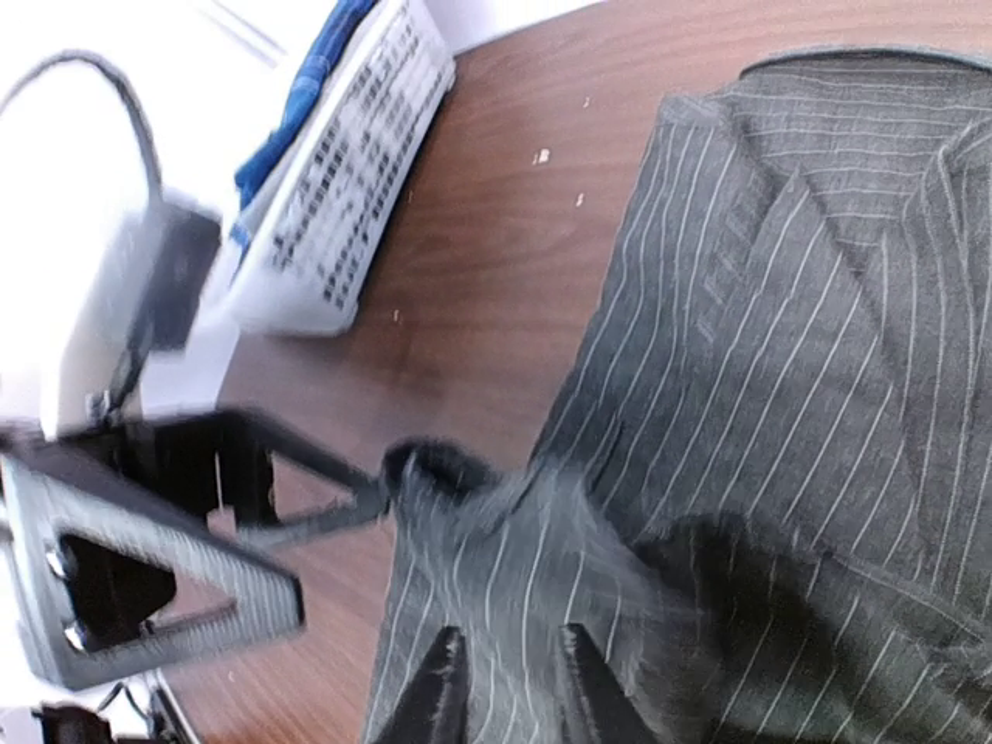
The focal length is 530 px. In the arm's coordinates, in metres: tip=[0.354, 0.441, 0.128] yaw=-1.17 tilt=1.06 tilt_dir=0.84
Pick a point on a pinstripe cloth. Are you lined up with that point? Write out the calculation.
Pinstripe cloth: at (777, 396)
Spot straight below the gripper: (659, 634)
Offset right in the picture ≈ 0.049 m
Offset up in the picture ≈ 0.069 m
Picture right, in the arm's axes = (cos(yaw), sin(yaw)) = (cos(-1.17), sin(-1.17)) = (0.390, -0.921)
Picture up, in the arm's axes = (-sin(yaw), cos(yaw)) = (0.921, 0.390)
Move = offset right × picture right + offset up × picture up = 0.049 × (0.390, -0.921) + 0.069 × (0.921, 0.390) = (0.083, -0.018) m
New position = tip + move = (0.354, 0.441) + (0.083, -0.018) = (0.437, 0.423) m
Length of the move = √(0.083² + (-0.018)²) = 0.085 m
Lined up (within 0.02 m)? 0.085 ≥ 0.02, so no
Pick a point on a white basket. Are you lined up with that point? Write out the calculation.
White basket: at (298, 282)
Spot straight below the gripper: (659, 634)
Offset right in the picture ≈ -0.195 m
Offset up in the picture ≈ 0.207 m
Picture right, in the arm's axes = (cos(yaw), sin(yaw)) = (cos(-1.17), sin(-1.17)) = (0.390, -0.921)
Picture up, in the arm's axes = (-sin(yaw), cos(yaw)) = (0.921, 0.390)
Move = offset right × picture right + offset up × picture up = -0.195 × (0.390, -0.921) + 0.207 × (0.921, 0.390) = (0.115, 0.260) m
New position = tip + move = (0.354, 0.441) + (0.115, 0.260) = (0.469, 0.701) m
Length of the move = √(0.115² + 0.260²) = 0.284 m
Lined up (within 0.02 m)? 0.284 ≥ 0.02, so no
